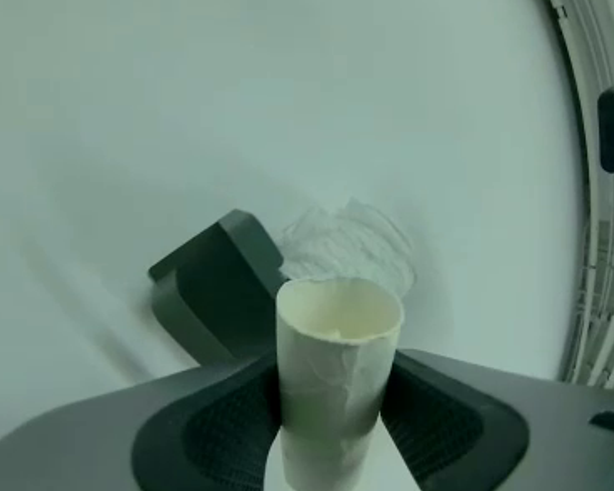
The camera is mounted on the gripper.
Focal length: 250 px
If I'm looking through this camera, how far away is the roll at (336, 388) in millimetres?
Somewhere near 70 mm.

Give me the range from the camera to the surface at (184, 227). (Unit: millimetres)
Close to 216 mm.

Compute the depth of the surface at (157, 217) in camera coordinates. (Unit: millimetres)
205 mm.

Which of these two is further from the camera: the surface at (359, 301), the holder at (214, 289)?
the holder at (214, 289)

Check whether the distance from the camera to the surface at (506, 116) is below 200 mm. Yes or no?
No

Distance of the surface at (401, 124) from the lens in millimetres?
Its depth is about 301 mm.

